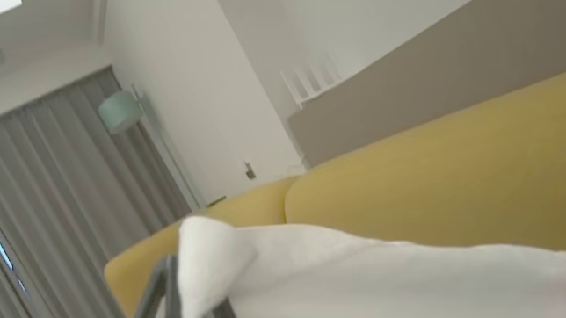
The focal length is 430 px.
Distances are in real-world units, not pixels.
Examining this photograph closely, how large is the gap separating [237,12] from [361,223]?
3.611 feet

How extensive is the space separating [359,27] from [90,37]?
8.211 feet

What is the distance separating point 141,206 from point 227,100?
1.611m

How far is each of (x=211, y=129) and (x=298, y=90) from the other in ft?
2.442

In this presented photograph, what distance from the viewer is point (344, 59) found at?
185.7 centimetres

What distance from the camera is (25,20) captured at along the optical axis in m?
2.702

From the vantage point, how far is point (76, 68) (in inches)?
130.45

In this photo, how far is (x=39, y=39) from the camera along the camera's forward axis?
2.991 m

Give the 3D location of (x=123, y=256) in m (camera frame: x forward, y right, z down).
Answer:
(2.493, -0.975, 0.594)

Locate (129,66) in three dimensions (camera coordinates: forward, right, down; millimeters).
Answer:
(3120, -1109, -689)

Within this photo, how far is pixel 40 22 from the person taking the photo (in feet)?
9.250

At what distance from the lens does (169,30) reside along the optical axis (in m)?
2.341

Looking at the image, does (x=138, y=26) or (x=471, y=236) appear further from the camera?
(x=138, y=26)

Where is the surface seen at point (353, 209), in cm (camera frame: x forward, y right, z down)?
(121.4, 18.4, 13.8)

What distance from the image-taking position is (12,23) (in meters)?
2.634

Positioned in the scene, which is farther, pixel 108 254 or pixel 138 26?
pixel 108 254

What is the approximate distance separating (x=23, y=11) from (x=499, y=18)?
268.1 centimetres

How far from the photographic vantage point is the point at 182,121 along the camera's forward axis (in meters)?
2.773

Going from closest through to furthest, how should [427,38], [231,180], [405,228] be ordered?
1. [405,228]
2. [427,38]
3. [231,180]

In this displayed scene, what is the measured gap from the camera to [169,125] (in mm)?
3035

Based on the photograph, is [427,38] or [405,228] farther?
[427,38]

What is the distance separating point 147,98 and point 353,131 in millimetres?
2024

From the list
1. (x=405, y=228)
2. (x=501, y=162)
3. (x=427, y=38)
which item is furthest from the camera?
(x=427, y=38)
